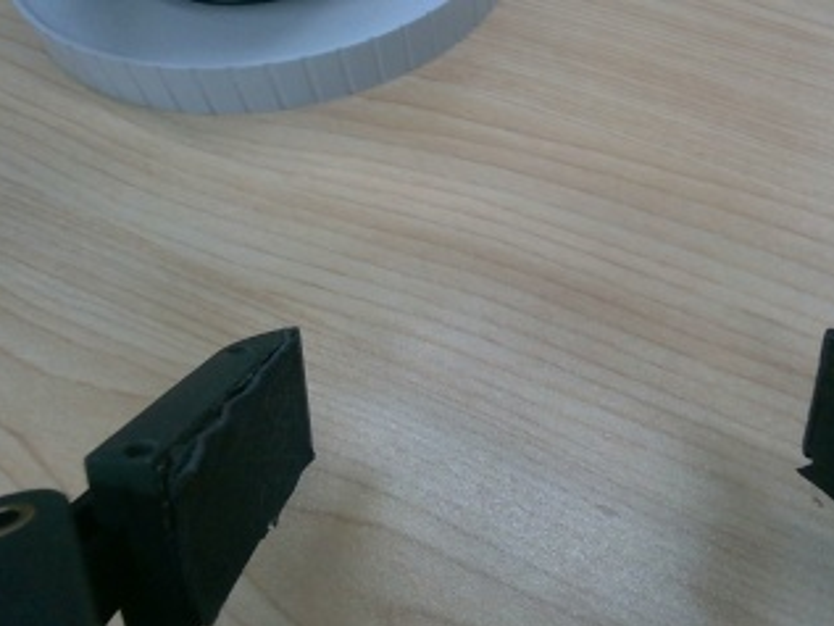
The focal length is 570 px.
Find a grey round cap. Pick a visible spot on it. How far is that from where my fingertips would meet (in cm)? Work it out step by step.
Where the fingertips would meet: pixel (552, 348), depth ≈ 11.2 cm
Grey round cap: pixel (180, 56), depth ≈ 15.9 cm
Forward = object depth - fingertip depth = 15.9 - 11.2 = 4.7 cm
Right of the fingertips ≈ -10.0 cm
Down from the fingertips ≈ -7.9 cm
Straight-line distance = √(forward² + right² + down²) = √(4.7² + (-10.0)² + (-7.9)²) = 13.6 cm
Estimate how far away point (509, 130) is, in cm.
16.3
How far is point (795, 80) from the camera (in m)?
0.175
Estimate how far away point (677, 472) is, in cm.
11.3
